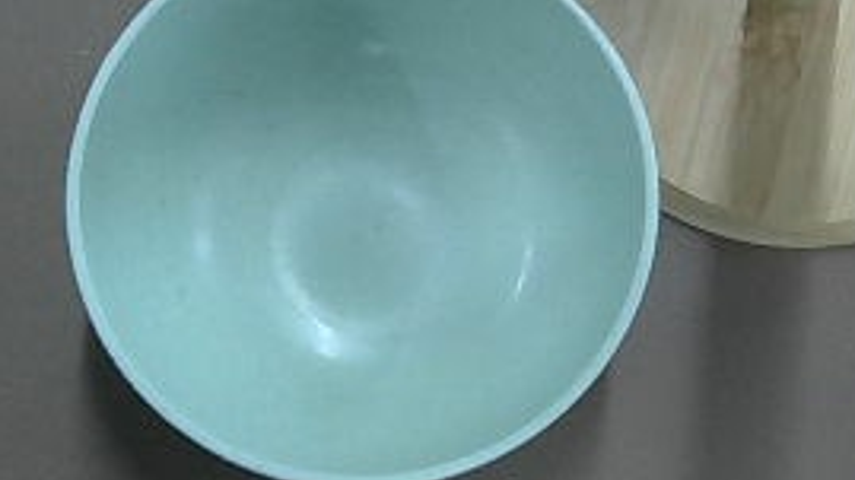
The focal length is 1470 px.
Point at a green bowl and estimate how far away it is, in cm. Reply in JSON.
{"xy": [360, 198], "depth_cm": 38.1}
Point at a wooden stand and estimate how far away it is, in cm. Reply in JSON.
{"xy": [831, 1], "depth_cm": 39.4}
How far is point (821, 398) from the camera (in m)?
0.387
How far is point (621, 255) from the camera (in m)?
0.341
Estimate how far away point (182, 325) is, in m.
0.353
